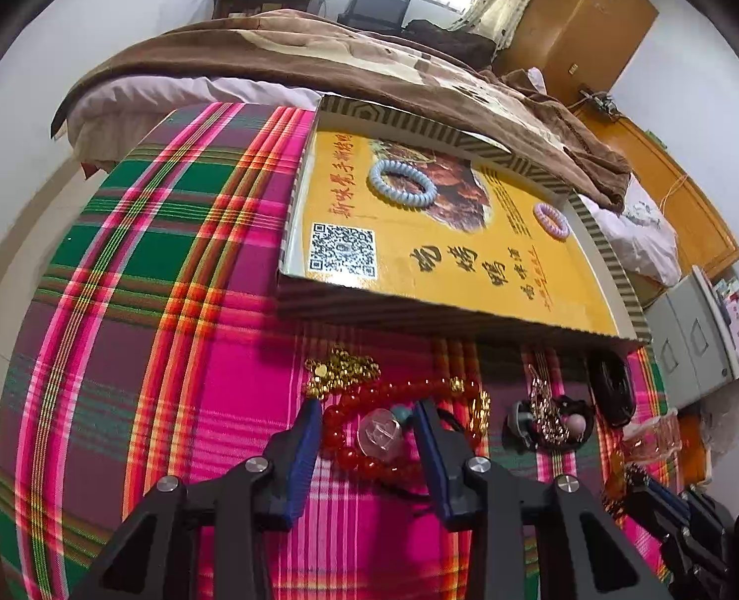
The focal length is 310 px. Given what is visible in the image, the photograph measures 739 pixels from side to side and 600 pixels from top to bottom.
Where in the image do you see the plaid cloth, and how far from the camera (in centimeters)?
[140, 298], 12.6 centimeters

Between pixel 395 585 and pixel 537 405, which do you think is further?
pixel 537 405

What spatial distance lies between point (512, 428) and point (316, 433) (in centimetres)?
10.6

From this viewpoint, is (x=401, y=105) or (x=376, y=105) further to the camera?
(x=401, y=105)

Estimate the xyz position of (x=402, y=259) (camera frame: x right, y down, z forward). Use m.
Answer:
(0.020, -0.025, 0.186)

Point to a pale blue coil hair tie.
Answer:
(402, 183)

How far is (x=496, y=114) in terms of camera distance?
2.456ft

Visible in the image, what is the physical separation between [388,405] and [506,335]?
0.082 m

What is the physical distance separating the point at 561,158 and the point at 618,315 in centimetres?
78.5

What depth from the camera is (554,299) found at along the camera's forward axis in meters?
0.219

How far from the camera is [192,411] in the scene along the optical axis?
10.8 centimetres

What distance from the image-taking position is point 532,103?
1202 millimetres

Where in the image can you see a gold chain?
(341, 372)

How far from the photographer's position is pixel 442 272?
7.48 inches

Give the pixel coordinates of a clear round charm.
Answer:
(379, 434)

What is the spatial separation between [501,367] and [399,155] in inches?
8.17

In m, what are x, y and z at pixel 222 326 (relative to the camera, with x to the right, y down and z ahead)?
(-0.070, 0.012, 0.133)

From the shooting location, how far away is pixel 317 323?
0.149 m

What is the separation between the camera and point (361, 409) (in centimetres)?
12.9

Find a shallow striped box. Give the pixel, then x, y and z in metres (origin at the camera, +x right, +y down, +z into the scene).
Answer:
(423, 322), at (0.026, 0.011, 0.148)

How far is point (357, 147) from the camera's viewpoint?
10.02 inches
